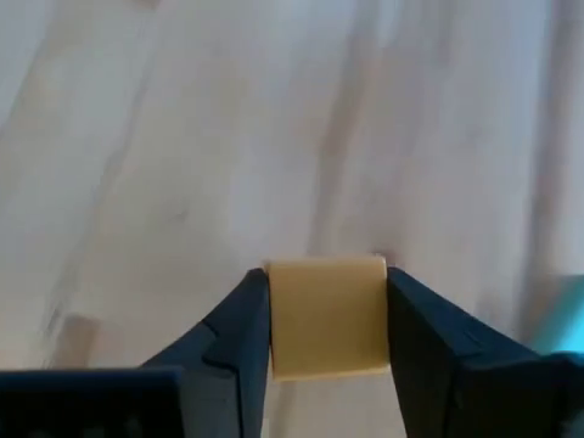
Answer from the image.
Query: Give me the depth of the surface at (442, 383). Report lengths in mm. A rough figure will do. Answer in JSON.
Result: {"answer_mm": 66}
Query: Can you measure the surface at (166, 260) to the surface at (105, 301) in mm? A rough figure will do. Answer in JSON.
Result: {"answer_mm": 26}
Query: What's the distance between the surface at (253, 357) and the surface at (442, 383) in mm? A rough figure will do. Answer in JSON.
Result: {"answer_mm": 35}
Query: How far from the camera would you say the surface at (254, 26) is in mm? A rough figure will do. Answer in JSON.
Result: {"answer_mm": 171}
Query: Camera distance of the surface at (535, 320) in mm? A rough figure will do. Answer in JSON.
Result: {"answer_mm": 171}
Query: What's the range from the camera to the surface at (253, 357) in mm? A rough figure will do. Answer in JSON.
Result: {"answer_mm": 78}
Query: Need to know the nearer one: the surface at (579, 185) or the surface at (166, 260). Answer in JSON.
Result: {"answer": "surface at (166, 260)"}
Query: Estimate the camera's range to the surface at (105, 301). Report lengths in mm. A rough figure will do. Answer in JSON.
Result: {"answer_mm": 141}
